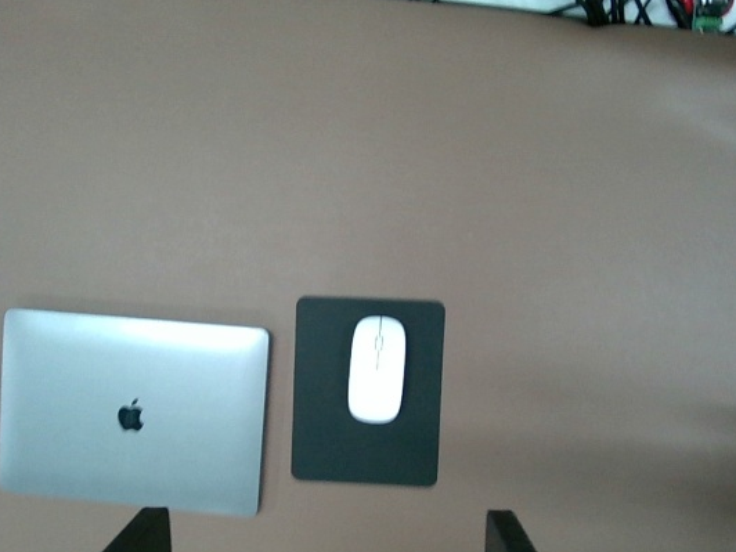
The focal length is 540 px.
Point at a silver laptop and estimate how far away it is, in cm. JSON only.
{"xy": [137, 411], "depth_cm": 60.6}
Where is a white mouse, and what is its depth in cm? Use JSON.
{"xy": [379, 336], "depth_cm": 58.6}
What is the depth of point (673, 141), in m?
0.57
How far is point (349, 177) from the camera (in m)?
0.59
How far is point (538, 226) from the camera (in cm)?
58.4
